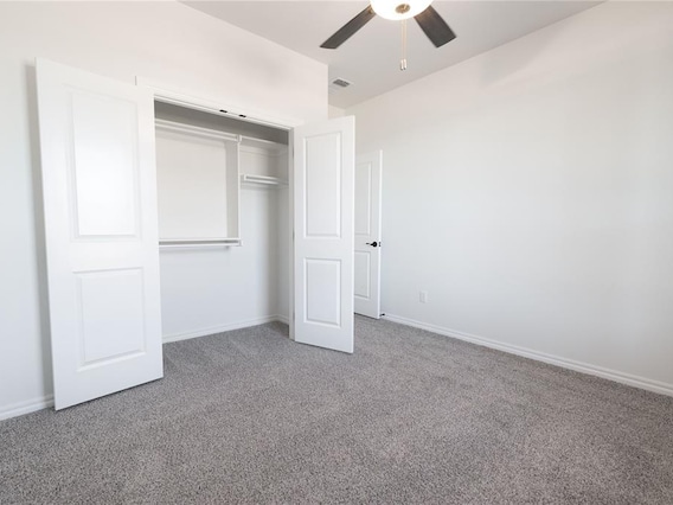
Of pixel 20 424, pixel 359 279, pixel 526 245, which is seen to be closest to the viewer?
pixel 20 424

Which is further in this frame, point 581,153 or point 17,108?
point 581,153

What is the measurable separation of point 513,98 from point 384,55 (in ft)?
4.23

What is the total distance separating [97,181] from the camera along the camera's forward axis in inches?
79.5

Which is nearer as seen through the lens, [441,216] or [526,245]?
[526,245]

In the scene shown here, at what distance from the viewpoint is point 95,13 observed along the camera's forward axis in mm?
2090

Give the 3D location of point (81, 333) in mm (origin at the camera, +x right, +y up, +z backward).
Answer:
(-1635, -520, -1993)

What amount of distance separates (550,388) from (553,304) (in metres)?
0.76

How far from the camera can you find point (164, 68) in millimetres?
2383

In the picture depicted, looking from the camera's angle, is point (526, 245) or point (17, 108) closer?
point (17, 108)

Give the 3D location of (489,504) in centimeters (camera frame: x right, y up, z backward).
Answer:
(64, -105, -135)

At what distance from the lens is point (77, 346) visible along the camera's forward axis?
199cm

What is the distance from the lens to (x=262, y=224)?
12.4 ft

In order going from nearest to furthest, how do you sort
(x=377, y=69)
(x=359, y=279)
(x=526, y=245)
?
1. (x=526, y=245)
2. (x=377, y=69)
3. (x=359, y=279)

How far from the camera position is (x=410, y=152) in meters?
3.80

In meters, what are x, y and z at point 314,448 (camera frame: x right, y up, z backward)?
(-0.12, -1.02, -1.66)

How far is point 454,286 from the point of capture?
347 cm

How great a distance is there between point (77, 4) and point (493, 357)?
412cm

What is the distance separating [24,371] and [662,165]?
4440mm

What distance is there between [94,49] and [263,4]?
4.11 ft

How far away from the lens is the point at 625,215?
95.6 inches

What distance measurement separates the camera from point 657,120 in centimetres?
230

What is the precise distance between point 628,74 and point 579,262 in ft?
4.63
